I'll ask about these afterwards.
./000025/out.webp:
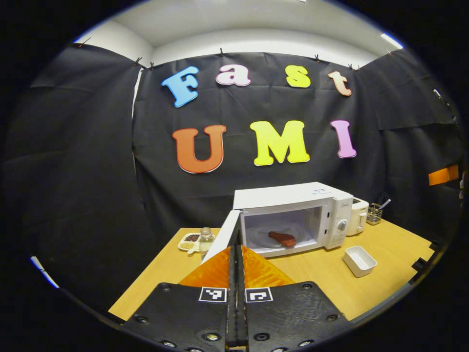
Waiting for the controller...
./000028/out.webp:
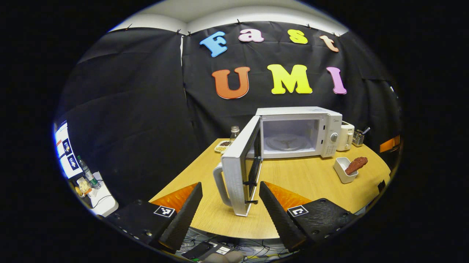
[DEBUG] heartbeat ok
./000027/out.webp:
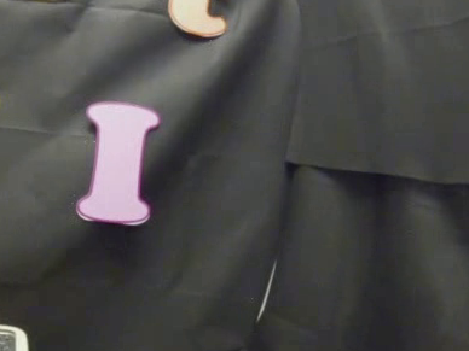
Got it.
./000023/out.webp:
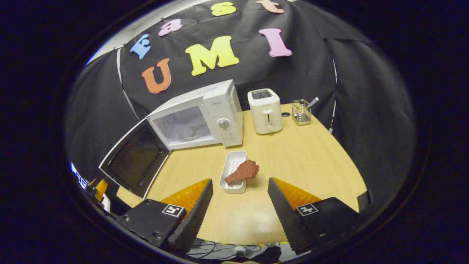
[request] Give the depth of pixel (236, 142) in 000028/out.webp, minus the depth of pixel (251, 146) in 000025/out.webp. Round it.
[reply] -25 inches
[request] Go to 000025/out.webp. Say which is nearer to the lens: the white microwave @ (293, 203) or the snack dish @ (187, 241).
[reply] the white microwave
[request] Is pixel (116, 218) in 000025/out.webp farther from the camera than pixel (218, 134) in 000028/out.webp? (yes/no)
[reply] no
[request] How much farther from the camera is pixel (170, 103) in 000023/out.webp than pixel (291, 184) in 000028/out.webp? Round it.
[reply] 5 inches
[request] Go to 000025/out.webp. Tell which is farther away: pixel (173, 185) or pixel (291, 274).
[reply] pixel (173, 185)
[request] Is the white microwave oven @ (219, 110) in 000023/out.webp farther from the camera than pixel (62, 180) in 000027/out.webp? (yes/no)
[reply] no
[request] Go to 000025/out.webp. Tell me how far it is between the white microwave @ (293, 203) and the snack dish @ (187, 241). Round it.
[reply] approx. 19 inches
